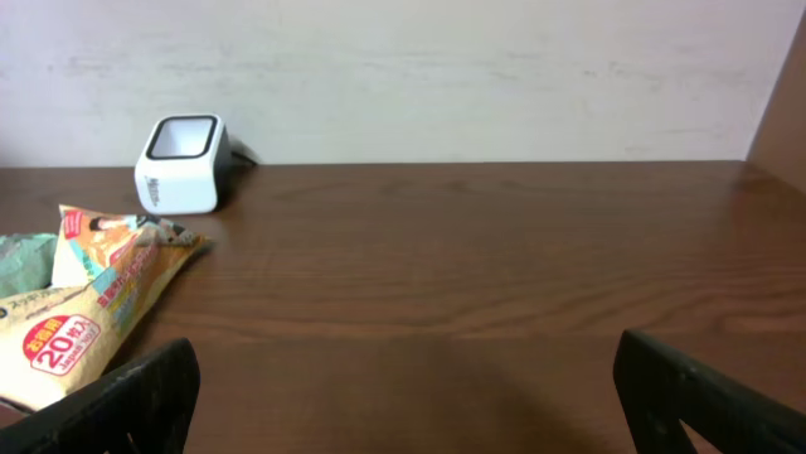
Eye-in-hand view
Prompt: Does the large yellow snack bag seen at (68, 322) lie closer than 54 centimetres to the tips of the claw? Answer yes or no.
Response: yes

